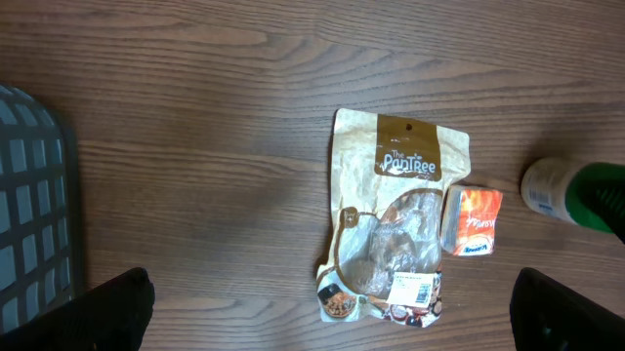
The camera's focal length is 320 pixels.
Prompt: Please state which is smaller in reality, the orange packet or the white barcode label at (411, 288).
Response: The white barcode label

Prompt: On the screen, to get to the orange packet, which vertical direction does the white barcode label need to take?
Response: Up

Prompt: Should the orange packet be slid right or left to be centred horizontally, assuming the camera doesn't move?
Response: Left

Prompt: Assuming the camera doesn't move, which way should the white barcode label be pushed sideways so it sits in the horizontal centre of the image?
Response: Left

